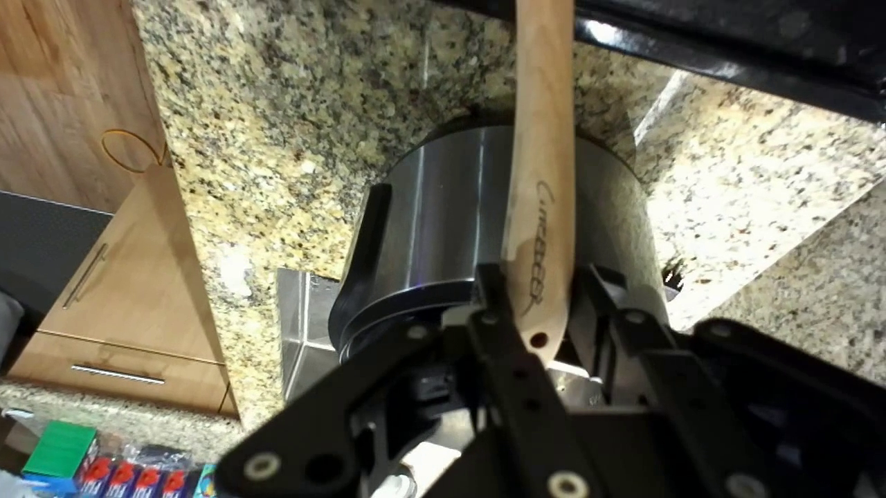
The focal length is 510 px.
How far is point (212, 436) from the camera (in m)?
1.219
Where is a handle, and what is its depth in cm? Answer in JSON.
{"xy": [540, 222], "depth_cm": 15.9}
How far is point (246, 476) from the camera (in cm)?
7.9
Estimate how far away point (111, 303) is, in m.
1.290
